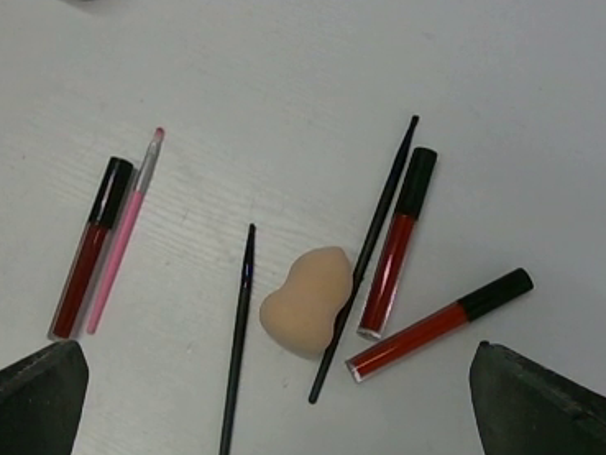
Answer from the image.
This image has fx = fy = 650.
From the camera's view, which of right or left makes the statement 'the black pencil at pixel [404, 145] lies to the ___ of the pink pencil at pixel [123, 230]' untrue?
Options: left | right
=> left
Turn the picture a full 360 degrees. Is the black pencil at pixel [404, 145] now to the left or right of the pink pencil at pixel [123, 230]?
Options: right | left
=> right
